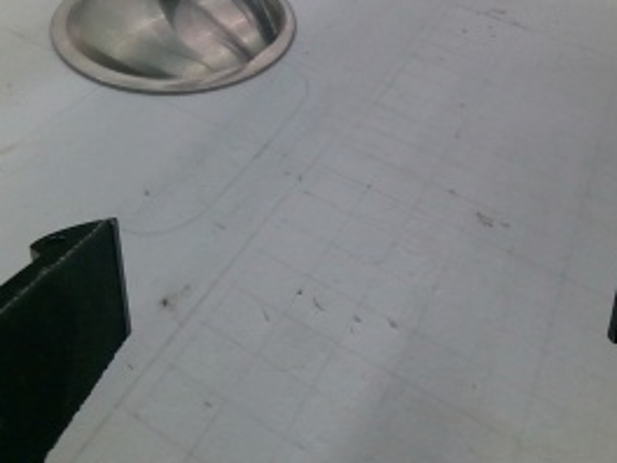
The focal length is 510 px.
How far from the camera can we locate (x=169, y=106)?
0.27m

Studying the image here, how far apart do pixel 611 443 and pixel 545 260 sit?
0.256 ft

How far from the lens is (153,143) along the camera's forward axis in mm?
252

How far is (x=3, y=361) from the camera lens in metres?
0.06

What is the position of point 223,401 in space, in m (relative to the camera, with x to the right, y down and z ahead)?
(-0.029, 0.059, 0.179)

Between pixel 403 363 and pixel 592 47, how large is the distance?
0.928ft

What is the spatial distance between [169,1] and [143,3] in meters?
0.02

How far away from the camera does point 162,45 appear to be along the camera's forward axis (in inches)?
11.61

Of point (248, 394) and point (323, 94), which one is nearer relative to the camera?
point (248, 394)

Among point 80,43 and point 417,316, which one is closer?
point 417,316

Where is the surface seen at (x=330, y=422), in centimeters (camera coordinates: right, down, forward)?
(0.8, 6.6, 17.7)

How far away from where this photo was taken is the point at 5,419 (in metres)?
0.06

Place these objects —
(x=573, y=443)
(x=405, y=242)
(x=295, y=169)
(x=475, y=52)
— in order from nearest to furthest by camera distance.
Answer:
1. (x=573, y=443)
2. (x=405, y=242)
3. (x=295, y=169)
4. (x=475, y=52)

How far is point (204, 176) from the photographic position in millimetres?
241

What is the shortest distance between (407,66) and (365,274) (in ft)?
0.52

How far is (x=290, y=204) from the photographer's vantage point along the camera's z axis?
0.23m

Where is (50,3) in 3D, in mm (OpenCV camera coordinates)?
(-165, -146, 321)

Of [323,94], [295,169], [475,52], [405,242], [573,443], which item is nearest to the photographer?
[573,443]

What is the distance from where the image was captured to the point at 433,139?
0.888 ft

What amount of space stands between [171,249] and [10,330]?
5.94 inches

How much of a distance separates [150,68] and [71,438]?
19.6cm

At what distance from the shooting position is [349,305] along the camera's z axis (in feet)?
0.67

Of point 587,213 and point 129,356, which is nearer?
point 129,356
